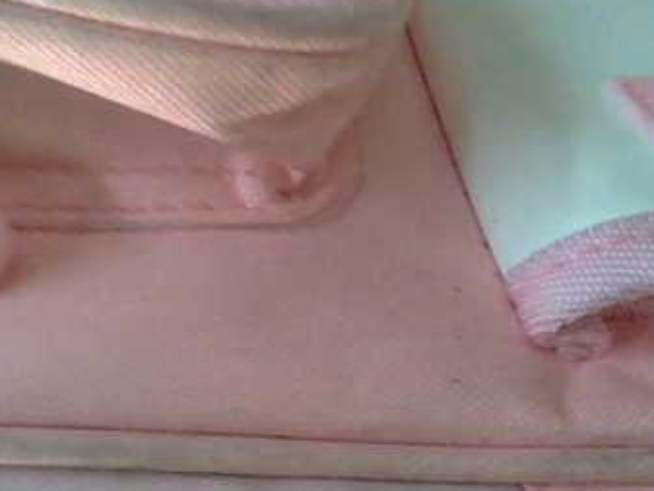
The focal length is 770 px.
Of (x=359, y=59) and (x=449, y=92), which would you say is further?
(x=449, y=92)

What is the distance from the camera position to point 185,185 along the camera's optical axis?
0.360 ft

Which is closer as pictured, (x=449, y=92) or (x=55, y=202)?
(x=55, y=202)

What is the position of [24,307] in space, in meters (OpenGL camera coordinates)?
(-0.041, -0.008, -0.100)

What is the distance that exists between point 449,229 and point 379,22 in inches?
1.30

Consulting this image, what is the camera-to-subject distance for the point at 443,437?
0.314 feet

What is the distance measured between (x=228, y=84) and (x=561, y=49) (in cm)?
6.0

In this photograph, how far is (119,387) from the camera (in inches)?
3.72

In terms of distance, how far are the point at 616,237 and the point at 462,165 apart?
0.091 feet

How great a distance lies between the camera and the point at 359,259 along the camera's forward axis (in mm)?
111

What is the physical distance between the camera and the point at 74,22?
0.088 meters

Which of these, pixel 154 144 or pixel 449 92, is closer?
pixel 154 144

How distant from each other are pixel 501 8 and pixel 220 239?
63mm

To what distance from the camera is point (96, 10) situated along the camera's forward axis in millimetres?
88

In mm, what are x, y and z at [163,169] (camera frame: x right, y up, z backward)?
(-23, 11, -109)

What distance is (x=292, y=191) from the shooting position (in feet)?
0.368

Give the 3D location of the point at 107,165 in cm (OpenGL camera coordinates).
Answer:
(-3.1, 1.1, -10.8)

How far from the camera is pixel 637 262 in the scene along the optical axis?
99 millimetres

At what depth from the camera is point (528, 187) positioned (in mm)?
114
